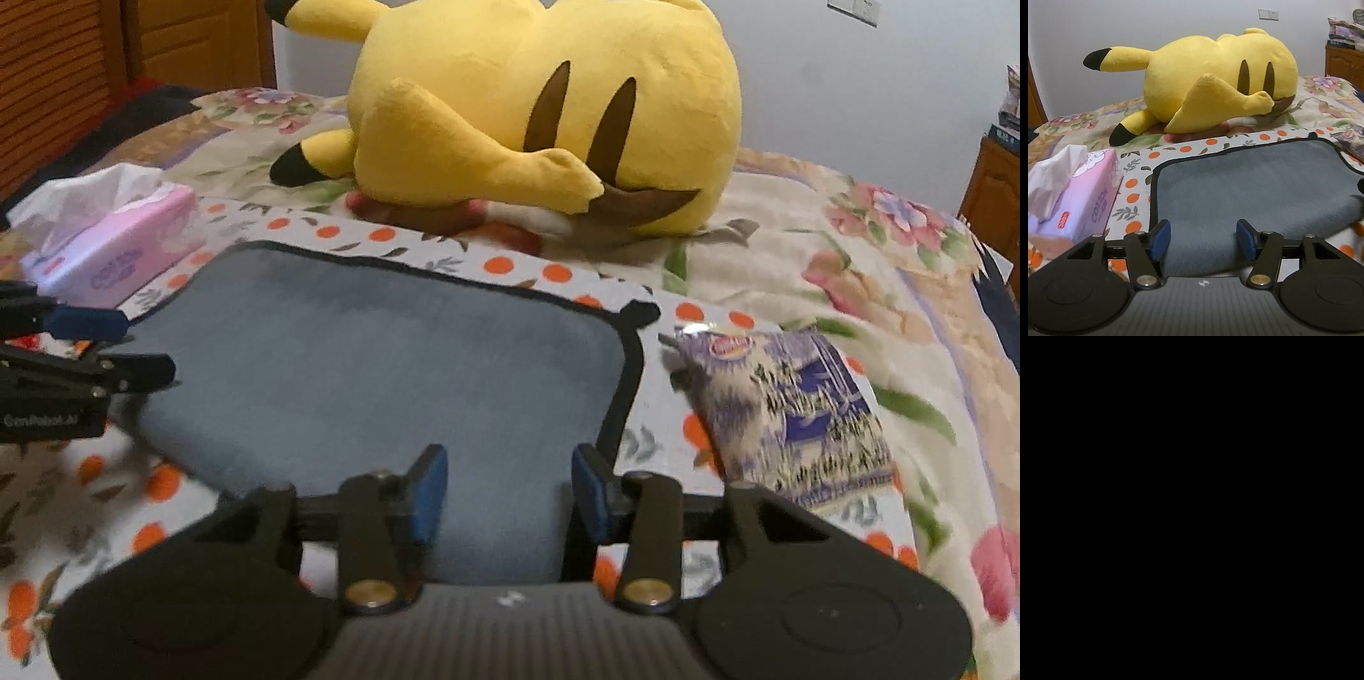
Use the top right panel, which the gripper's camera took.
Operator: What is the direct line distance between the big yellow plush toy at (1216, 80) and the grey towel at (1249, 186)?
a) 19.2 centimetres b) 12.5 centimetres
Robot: a
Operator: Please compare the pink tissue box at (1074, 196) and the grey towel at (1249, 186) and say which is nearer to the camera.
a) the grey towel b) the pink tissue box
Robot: b
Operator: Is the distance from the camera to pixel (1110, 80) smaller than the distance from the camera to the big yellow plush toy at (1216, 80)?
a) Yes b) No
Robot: b
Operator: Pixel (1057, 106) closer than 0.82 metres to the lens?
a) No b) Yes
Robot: a
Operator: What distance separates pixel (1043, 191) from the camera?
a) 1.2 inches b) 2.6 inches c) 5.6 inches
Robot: c
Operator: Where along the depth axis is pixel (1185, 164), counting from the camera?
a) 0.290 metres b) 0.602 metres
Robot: a
